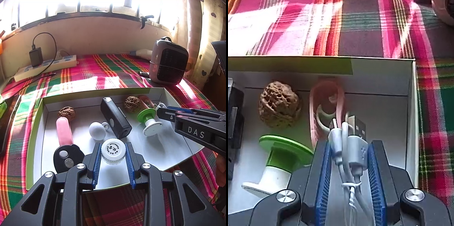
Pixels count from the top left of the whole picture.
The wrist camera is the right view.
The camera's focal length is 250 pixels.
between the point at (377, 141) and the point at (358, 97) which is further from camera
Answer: The point at (358, 97).
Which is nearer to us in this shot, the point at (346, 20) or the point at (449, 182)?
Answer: The point at (449, 182).
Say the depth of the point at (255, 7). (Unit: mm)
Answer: 254 mm.
